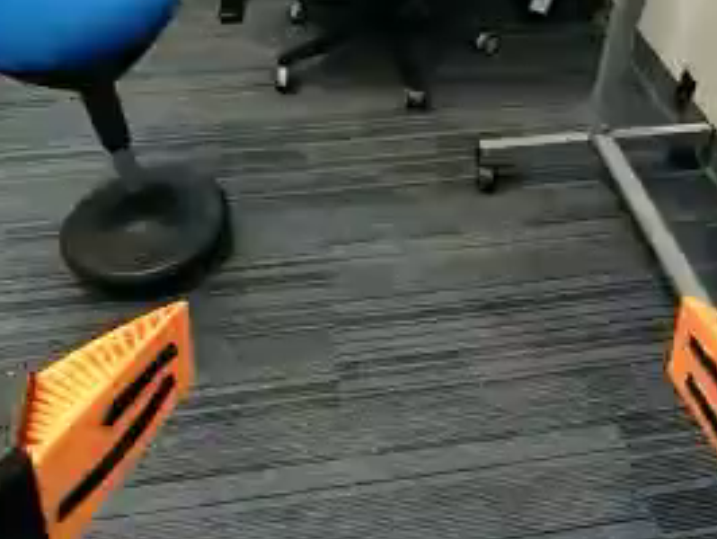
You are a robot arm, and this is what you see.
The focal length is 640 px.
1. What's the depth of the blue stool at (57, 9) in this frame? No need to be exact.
Approximately 34 inches
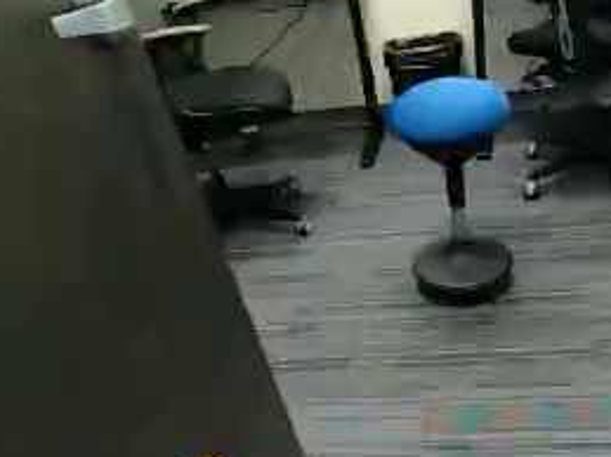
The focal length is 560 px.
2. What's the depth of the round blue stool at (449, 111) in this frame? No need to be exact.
Approximately 56 inches
